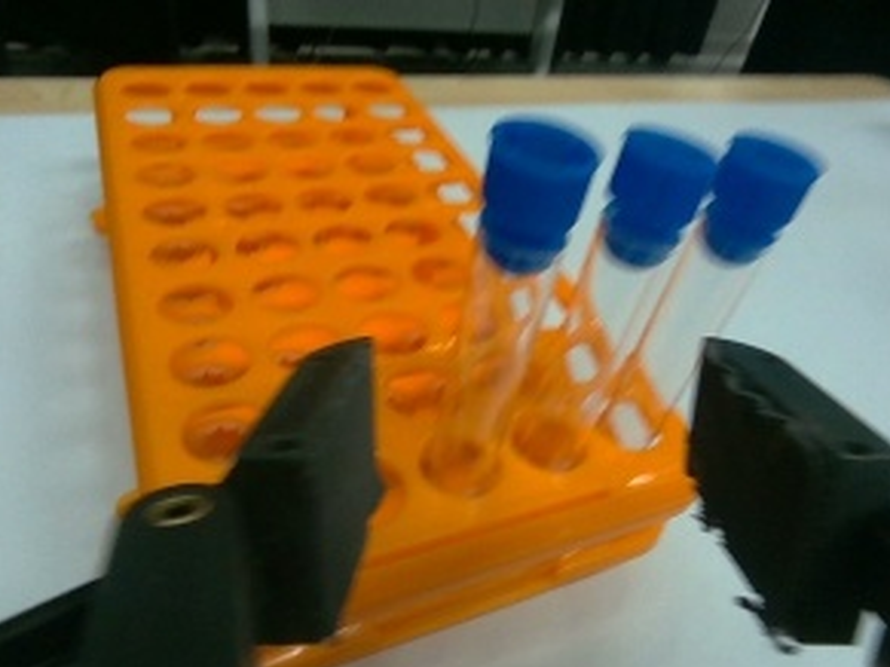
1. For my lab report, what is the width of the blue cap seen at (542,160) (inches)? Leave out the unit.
0.6
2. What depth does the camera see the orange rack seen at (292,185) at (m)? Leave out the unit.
0.220
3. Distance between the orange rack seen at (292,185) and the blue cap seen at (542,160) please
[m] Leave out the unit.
0.148
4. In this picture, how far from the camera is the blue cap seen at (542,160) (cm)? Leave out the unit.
9.3
